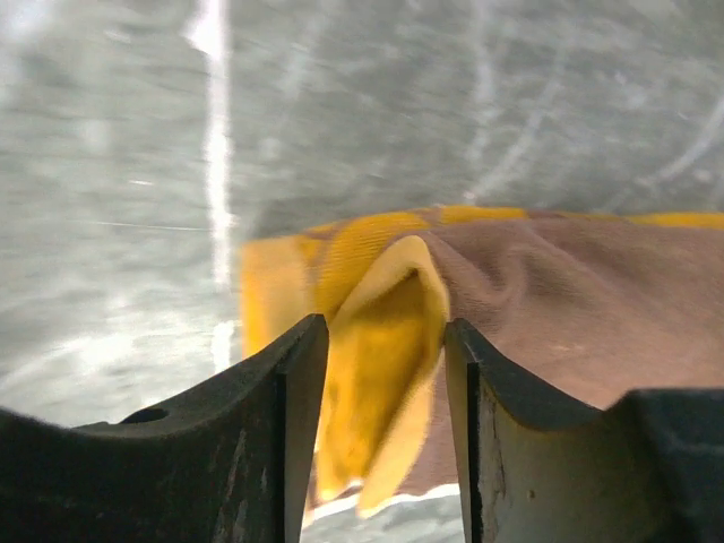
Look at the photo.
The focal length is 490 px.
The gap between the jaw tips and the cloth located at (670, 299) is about 12.0 cm.
